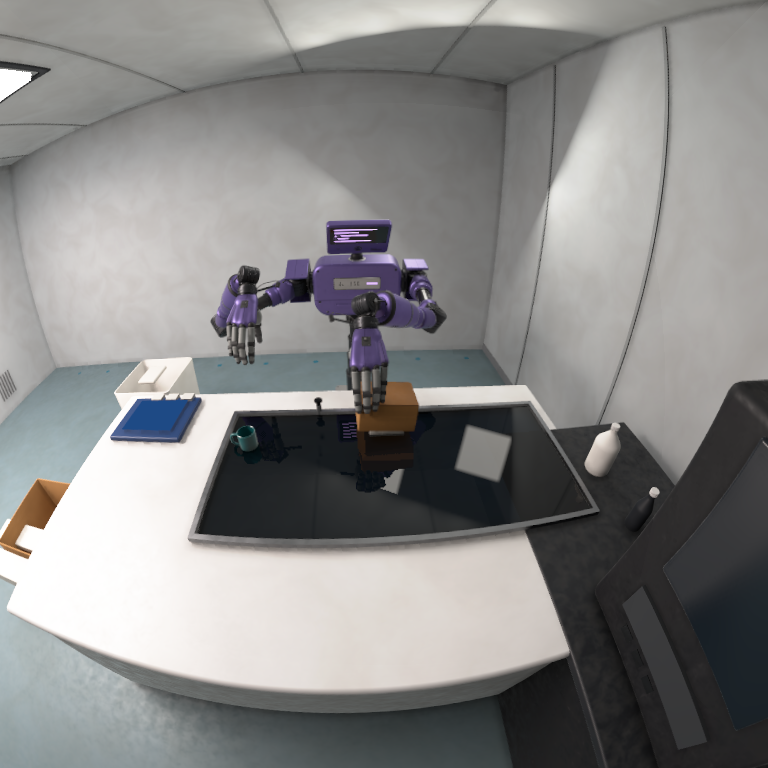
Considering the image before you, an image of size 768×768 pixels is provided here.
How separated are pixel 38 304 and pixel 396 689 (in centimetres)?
562.0

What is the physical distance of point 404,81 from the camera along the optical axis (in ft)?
8.185

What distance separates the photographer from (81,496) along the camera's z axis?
101.5 cm

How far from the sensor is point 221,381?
3415 mm

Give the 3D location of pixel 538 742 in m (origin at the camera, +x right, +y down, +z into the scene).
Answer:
(0.548, 1.270, 0.721)

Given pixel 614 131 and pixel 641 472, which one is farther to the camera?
pixel 614 131

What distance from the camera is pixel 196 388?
266.4cm

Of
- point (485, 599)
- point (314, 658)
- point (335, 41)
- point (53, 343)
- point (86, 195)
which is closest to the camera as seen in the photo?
point (314, 658)

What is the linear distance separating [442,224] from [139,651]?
3761 millimetres

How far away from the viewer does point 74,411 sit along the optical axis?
2853 mm

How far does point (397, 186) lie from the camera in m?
3.073

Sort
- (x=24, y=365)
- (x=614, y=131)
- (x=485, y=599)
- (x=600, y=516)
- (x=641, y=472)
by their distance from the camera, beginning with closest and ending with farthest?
(x=485, y=599) → (x=600, y=516) → (x=641, y=472) → (x=614, y=131) → (x=24, y=365)

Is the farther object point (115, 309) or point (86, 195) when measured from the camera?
point (115, 309)

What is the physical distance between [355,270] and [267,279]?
6.302 ft

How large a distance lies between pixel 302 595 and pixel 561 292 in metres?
2.461

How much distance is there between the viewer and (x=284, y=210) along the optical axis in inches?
122.14

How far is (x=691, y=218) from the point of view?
3.496ft

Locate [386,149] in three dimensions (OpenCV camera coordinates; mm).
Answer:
(23, -2202, 2867)

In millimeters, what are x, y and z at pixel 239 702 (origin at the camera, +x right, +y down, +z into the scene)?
(-589, 1297, 962)

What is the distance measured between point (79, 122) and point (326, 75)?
2.651m

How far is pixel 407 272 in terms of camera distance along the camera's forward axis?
201.3 cm

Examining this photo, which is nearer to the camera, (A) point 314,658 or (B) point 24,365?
(A) point 314,658

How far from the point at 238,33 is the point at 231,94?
1.226 m
